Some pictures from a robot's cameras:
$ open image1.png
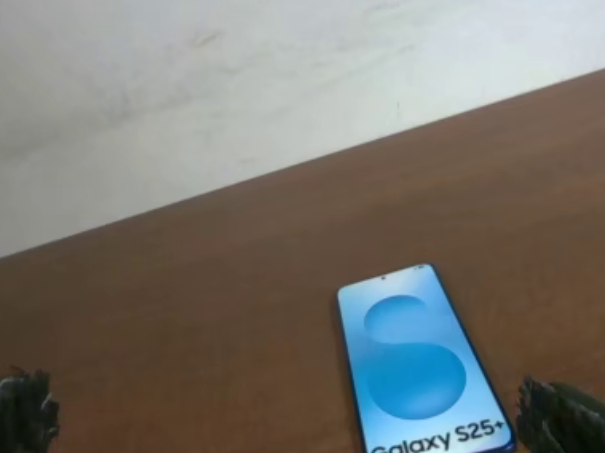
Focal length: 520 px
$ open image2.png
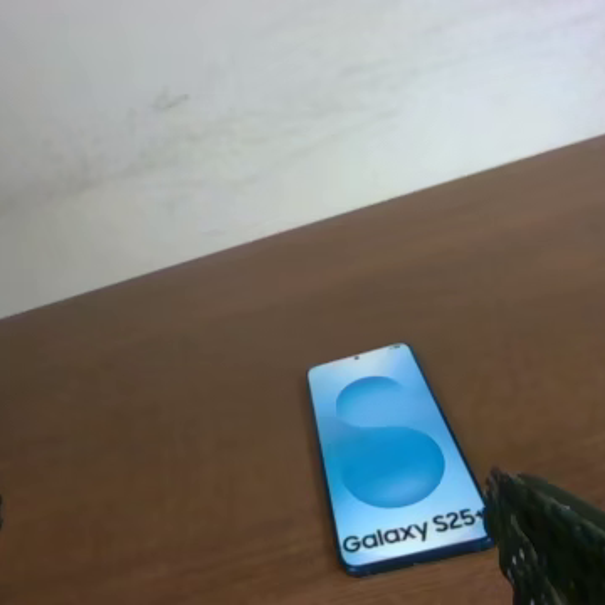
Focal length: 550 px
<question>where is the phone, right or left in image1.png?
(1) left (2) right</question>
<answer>(2) right</answer>
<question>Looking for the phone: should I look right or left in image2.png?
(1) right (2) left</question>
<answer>(1) right</answer>
